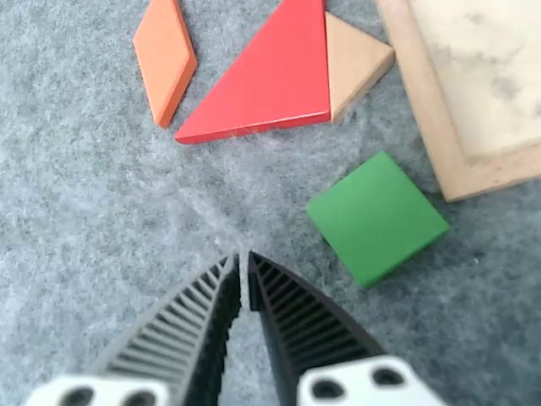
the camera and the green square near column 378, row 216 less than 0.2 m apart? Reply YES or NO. YES
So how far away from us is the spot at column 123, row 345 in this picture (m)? about 0.086 m
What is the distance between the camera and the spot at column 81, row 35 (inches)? about 7.6 in
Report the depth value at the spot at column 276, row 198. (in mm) about 150 mm
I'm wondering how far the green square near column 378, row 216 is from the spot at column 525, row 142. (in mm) about 50 mm
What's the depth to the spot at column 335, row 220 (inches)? about 5.1 in
